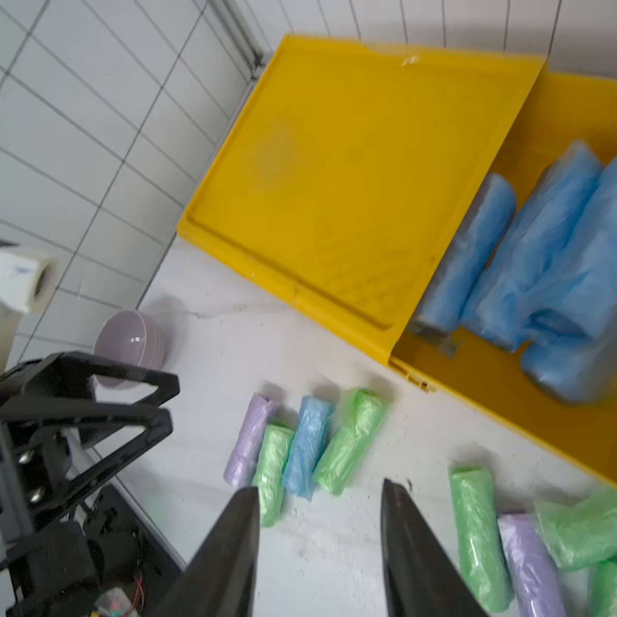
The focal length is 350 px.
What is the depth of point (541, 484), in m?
0.326
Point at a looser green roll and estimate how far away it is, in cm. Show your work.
Location: (472, 487)
Endpoints: (458, 544), (499, 537)
Apparent span = √((499 − 458)² + (544 − 537)²) = 42 px
Real span ≈ 3.6 cm
Distance from the camera = focal length × real span / apparent span = 350 × 3.6 / 42 = 30.0 cm
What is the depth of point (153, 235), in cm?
67.7
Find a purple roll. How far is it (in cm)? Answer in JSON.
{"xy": [243, 461], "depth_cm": 42.2}
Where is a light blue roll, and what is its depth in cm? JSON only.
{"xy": [493, 315], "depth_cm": 19.9}
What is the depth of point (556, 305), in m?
0.172
